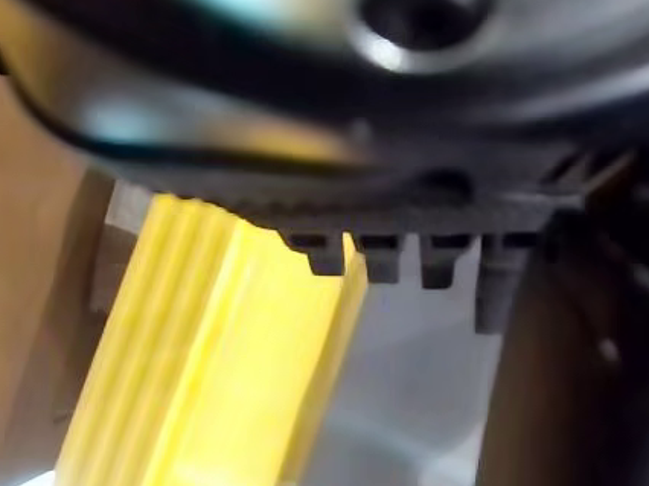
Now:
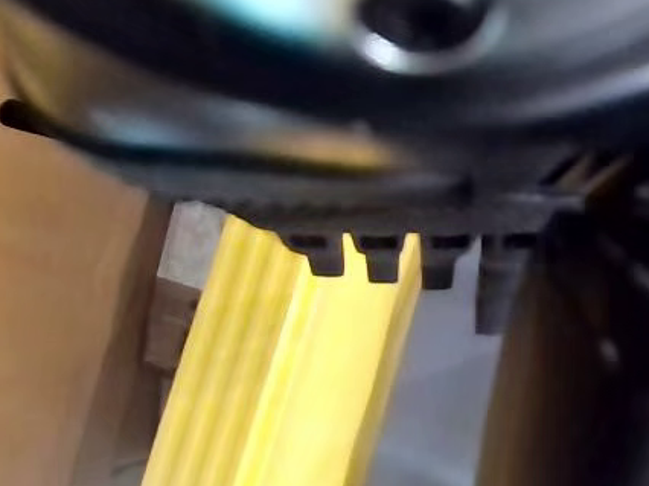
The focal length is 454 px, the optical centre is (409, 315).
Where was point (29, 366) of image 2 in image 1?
out of view
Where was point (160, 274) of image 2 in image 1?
[108, 221]
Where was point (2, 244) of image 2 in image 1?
out of view
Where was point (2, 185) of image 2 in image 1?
out of view
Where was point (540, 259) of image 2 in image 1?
on the gripper
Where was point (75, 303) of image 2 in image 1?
[17, 245]
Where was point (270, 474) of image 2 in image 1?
[204, 405]
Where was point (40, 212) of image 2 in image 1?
out of view
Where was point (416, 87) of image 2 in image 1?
on the gripper
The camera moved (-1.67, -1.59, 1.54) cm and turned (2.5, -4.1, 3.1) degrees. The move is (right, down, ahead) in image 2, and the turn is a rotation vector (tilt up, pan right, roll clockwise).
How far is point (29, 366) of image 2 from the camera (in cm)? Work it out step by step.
Match in image 1: out of view, so can't triangulate
Estimated depth: about 43.1 cm
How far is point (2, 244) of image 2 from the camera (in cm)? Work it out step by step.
Match in image 1: out of view, so can't triangulate
Estimated depth: about 42.5 cm
